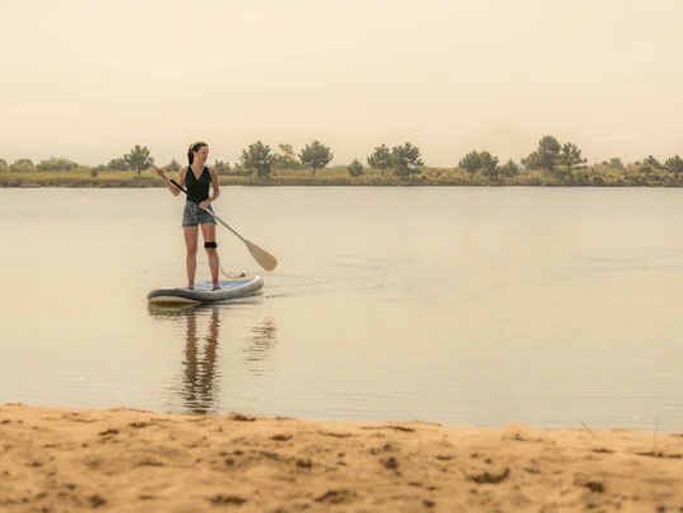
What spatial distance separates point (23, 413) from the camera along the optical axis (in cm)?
810

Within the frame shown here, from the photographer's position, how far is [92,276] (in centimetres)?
2154

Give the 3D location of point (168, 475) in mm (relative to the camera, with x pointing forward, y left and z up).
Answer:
(6382, 929, -1173)

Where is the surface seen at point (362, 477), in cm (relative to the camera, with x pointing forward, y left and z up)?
(638, -11, -119)

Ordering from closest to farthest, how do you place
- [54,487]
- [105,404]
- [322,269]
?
[54,487]
[105,404]
[322,269]

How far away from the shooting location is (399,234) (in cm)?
4016

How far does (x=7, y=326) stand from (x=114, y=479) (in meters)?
8.49

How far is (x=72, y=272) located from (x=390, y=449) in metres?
16.3

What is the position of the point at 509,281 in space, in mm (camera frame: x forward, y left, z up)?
(21267, -3002, -447)

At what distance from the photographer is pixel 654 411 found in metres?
9.53

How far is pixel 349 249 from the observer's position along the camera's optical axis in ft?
101

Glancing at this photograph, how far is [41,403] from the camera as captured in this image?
9.69 metres

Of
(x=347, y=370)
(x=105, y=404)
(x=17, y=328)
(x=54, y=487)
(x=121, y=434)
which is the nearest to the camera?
(x=54, y=487)

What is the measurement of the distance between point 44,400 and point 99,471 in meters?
3.51

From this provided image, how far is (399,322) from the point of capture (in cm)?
1509

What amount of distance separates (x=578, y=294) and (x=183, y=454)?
13.0m

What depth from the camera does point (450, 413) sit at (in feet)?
30.7

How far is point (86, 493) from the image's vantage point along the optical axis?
20.1ft

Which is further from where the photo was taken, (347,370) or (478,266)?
(478,266)

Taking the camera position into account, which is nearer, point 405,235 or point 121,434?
point 121,434

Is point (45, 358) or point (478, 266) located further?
point (478, 266)

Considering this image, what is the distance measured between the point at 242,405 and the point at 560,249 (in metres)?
23.3

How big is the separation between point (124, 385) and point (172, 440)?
3.51 meters
